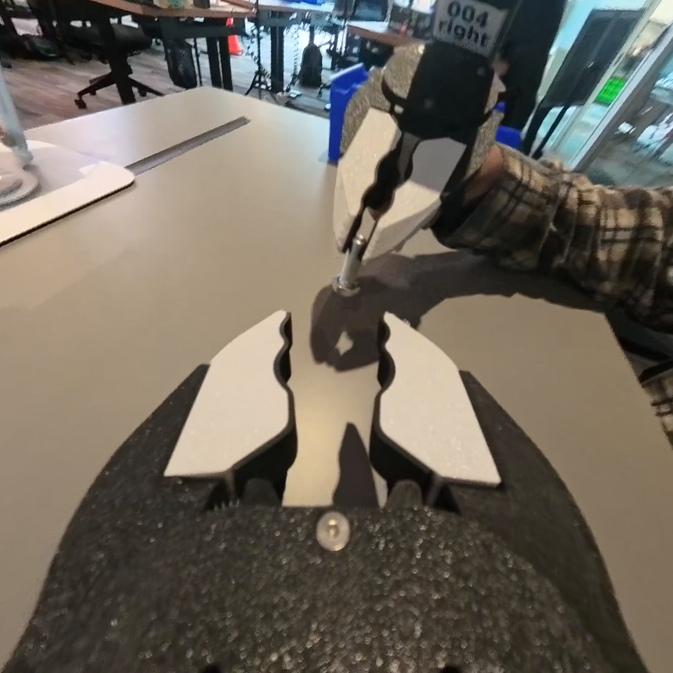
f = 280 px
Can you tell me which is farther away, the spot at (620, 0) or the spot at (95, 586)?
=> The spot at (620, 0) is more distant.
the depth at the spot at (173, 47)?
=> It's about 2386 mm away.
Distance of the spot at (365, 94) from the lens?
=> The spot at (365, 94) sits about 177 mm away.
What distance is the spot at (250, 133) from the camera at?
=> It's about 501 mm away.
Work out how far the spot at (567, 44) is from the camera's viewpoint.
=> Its depth is about 3074 mm.
Now find how far the spot at (95, 586) is from the spot at (439, 239).
=> 322 mm
